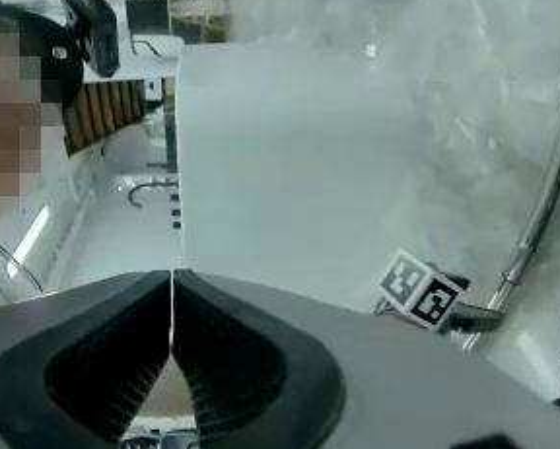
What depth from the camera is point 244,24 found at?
2067mm

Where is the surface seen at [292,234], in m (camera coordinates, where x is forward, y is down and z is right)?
(0.767, 0.024, 0.031)

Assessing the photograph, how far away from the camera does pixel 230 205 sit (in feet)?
2.203

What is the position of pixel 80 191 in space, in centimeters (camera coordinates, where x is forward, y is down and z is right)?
(421.7, -39.2, -327.6)

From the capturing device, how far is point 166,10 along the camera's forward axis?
232.2 centimetres

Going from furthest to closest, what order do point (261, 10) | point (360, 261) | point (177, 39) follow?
point (177, 39) > point (261, 10) > point (360, 261)

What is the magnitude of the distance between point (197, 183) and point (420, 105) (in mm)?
551

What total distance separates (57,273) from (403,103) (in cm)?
436.1

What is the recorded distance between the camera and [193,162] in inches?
23.00

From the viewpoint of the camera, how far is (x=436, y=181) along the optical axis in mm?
697

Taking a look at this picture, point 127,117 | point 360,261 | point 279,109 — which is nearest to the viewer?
point 279,109

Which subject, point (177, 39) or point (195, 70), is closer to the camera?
point (195, 70)

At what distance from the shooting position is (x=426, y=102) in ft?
2.170

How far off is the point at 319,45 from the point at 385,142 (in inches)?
24.33

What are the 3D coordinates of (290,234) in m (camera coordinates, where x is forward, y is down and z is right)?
(0.766, 0.024, 0.026)

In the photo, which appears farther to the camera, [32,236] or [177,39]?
[177,39]

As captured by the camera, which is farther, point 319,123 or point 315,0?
point 315,0

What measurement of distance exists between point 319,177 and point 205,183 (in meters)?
0.256

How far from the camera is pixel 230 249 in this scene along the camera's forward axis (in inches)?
29.73

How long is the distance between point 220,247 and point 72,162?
448.3 centimetres

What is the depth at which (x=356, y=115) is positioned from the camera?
65.5cm

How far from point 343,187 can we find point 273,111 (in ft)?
0.808

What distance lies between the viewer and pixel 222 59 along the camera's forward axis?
2.509 feet
